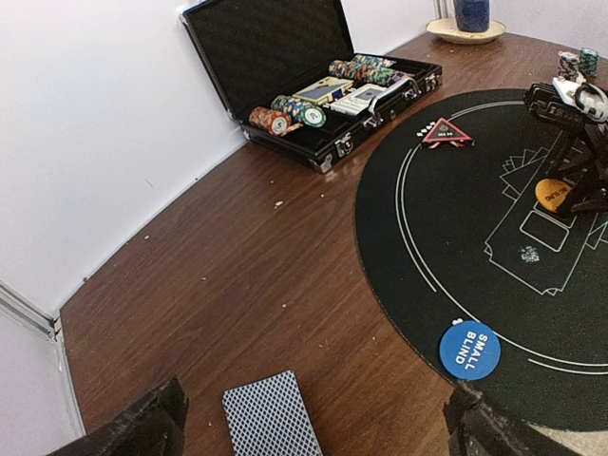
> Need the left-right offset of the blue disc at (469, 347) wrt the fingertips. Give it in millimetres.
Right 119 millimeters
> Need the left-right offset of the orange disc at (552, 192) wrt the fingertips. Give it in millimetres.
Right 255 millimeters
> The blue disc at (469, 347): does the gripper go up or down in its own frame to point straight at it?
Down
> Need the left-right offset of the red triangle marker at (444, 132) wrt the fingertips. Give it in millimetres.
Right 169 millimeters
